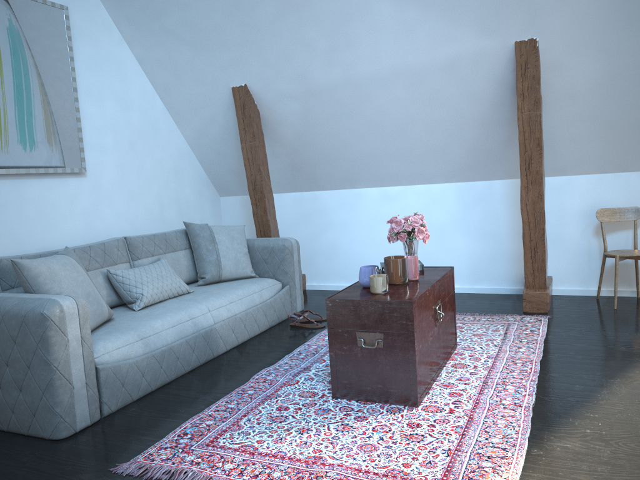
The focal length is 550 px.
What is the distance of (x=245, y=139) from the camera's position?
4671mm

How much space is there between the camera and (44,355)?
236 cm

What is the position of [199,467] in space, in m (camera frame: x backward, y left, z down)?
(-2.07, 0.45, 0.85)

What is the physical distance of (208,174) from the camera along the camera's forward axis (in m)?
5.49

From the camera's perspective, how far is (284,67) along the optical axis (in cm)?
430

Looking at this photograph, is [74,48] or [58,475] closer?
[58,475]

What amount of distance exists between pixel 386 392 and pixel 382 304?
1.37 feet

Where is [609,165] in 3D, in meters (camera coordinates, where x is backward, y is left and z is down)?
(-4.17, -2.18, -0.56)

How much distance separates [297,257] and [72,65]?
7.12 feet

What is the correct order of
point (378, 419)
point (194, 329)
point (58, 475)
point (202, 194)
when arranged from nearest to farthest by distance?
point (58, 475) < point (378, 419) < point (194, 329) < point (202, 194)

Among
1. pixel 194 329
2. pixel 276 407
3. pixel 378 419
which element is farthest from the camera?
pixel 194 329

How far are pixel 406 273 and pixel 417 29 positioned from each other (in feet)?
6.14

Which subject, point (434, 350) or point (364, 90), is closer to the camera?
point (434, 350)

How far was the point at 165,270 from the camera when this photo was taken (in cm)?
368

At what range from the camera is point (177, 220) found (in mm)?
5089

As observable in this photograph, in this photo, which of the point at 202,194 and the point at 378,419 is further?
the point at 202,194

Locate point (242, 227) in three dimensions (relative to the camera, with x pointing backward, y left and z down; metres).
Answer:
(-4.41, 0.61, -0.10)

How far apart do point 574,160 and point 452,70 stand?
1195 millimetres

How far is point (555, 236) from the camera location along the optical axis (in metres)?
4.43

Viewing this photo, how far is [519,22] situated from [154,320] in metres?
2.91

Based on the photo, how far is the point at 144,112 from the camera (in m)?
4.72

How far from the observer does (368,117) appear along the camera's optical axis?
4438 mm

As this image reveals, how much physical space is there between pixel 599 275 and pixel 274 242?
2552 mm
